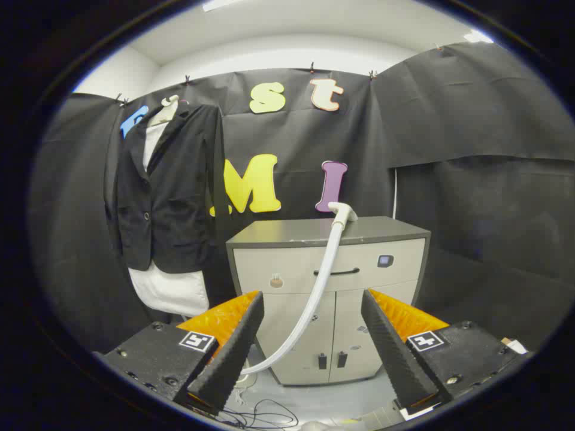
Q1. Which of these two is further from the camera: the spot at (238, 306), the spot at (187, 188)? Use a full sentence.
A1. For the spot at (238, 306) versus the spot at (187, 188), the deeper object is the spot at (187, 188).

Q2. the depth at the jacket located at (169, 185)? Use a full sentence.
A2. The camera's distance to the jacket located at (169, 185) comes out to 488 mm.

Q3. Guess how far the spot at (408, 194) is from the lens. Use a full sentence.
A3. From the lens, the spot at (408, 194) is about 788 mm away.

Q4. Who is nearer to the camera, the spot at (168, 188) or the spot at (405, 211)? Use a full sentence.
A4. Looking at the spot at (168, 188) and the spot at (405, 211), the camera sits closer to the spot at (168, 188).

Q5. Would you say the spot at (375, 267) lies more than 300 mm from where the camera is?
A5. Yep

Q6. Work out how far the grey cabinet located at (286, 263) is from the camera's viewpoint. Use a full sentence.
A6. Along the camera's viewing axis, the grey cabinet located at (286, 263) is 461 mm out.

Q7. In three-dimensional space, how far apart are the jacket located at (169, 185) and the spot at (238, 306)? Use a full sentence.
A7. Going straight from the jacket located at (169, 185) to the spot at (238, 306) covers 517 mm.

